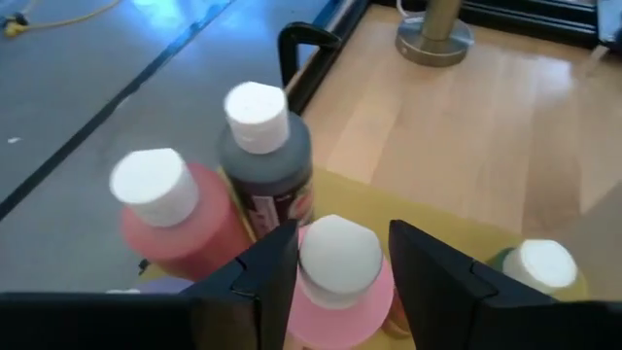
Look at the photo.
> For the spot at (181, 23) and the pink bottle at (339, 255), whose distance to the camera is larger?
The spot at (181, 23).
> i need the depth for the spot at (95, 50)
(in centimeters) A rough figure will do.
184 centimeters.
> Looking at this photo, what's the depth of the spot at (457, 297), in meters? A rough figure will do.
0.06 meters.
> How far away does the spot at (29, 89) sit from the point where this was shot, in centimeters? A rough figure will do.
165 centimeters.
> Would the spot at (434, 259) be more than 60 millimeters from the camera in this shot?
Yep.
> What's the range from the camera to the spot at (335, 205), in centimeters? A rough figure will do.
29 centimeters.
